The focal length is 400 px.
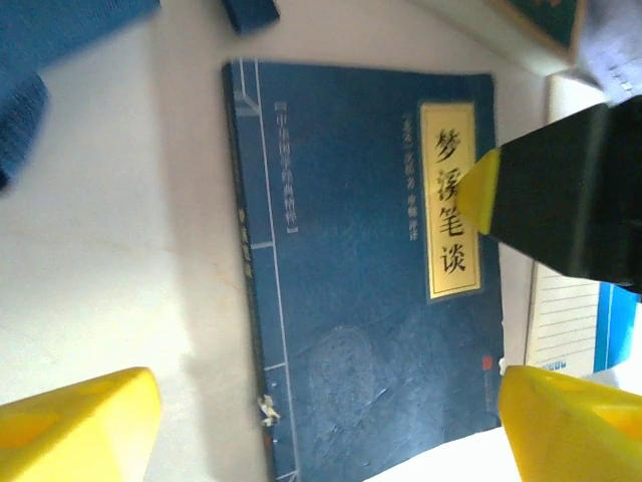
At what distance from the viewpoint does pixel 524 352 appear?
0.812ft

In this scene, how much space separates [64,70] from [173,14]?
4.0cm

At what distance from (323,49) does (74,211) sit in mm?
113

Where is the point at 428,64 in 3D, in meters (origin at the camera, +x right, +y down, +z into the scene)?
(0.052, -0.085, 0.190)

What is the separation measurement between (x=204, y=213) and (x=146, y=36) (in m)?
0.062

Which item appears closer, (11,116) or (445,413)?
(11,116)

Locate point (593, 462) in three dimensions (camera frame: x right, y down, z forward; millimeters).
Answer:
(43, 35, 62)

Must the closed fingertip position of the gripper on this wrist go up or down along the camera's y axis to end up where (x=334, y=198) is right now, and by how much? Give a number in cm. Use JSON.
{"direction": "up", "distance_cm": 5.2}

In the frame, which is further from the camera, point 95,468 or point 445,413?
point 445,413

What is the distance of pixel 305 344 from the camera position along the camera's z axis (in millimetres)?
164

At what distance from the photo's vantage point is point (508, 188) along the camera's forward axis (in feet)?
0.494

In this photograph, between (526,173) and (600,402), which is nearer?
(600,402)

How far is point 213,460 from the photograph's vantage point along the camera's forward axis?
15.7 cm

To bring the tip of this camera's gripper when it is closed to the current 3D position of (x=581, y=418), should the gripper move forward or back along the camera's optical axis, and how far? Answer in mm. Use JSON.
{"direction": "back", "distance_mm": 28}

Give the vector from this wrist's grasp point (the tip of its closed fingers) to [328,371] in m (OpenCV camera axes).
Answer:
(0.001, 0.021, 0.077)

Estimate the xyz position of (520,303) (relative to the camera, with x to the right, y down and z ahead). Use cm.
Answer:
(12.2, 3.9, 24.0)

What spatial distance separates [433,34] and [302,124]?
90 mm

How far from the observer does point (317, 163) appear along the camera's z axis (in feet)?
0.513

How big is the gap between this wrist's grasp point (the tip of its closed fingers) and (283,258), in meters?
0.069

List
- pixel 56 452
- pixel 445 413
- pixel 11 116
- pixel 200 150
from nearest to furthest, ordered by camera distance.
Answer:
1. pixel 56 452
2. pixel 11 116
3. pixel 200 150
4. pixel 445 413

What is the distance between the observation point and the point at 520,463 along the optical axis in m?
0.084

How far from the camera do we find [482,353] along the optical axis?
0.679 ft

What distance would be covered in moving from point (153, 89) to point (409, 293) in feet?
0.441

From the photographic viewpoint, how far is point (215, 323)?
0.500 feet

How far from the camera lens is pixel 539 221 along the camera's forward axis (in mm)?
141

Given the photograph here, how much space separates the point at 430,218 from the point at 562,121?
0.218ft

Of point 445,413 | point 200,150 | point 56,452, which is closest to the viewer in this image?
point 56,452
